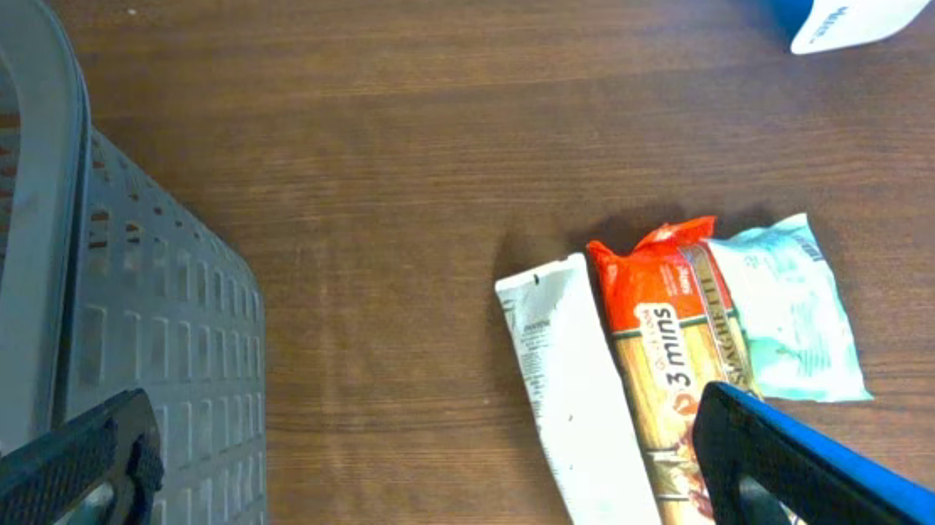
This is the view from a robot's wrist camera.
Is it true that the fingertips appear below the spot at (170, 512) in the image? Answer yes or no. no
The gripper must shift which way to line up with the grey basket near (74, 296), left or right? left
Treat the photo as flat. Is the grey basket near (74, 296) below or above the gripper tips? above
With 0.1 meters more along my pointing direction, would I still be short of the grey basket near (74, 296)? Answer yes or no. no
